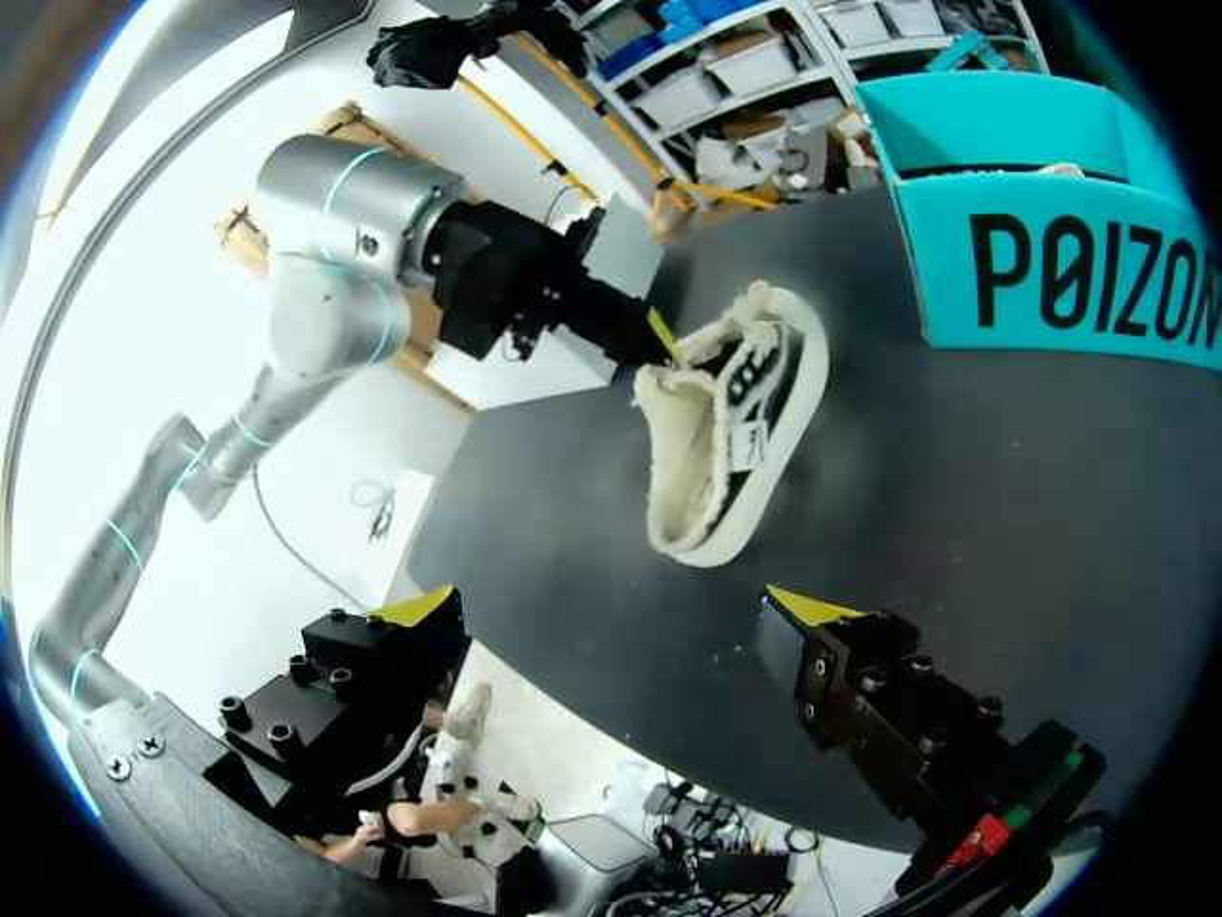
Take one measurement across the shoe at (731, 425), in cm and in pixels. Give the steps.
True size ≈ 13.7 cm
Opposite edges: (637, 377), (790, 455)
Apparent size = √((790 - 637)² + (455 - 377)²) = 172 px
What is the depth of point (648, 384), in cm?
31.5
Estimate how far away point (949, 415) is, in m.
0.223
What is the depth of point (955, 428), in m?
0.216
